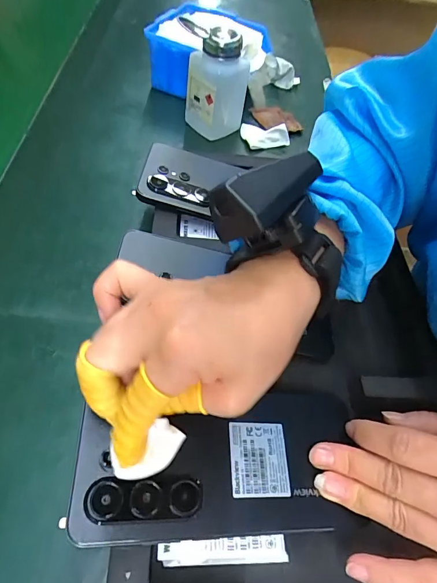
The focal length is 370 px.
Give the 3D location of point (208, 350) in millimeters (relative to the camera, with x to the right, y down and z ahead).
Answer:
(-4, 27, 164)

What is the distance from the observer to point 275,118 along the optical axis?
488 millimetres

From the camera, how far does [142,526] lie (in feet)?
0.59

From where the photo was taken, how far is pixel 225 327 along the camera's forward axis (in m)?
0.17

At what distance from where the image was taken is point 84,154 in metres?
0.40

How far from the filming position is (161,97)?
0.49 metres

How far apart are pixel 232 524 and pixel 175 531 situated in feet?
0.10

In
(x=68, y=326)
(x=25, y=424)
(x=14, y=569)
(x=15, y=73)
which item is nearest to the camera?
(x=14, y=569)

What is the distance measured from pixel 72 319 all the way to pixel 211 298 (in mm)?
152

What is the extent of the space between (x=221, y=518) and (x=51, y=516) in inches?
3.96

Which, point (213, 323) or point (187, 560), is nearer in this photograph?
point (213, 323)

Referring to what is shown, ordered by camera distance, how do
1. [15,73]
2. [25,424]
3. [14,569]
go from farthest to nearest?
1. [15,73]
2. [25,424]
3. [14,569]

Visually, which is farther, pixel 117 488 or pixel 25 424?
pixel 25 424

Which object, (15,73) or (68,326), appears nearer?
(68,326)

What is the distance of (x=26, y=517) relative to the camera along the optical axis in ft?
0.69

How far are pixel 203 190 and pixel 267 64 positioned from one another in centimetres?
28.5

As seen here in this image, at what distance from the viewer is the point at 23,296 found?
0.957 ft

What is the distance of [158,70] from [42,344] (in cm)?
39.3

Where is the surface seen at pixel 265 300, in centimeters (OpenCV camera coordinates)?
(2.4, 0.5, 18.7)

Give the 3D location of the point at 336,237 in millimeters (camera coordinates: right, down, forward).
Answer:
(75, -34, 232)

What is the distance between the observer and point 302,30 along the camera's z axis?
25.13 inches

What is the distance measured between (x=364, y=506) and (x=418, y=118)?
235 mm

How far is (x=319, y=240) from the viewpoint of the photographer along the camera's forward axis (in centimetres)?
21.2
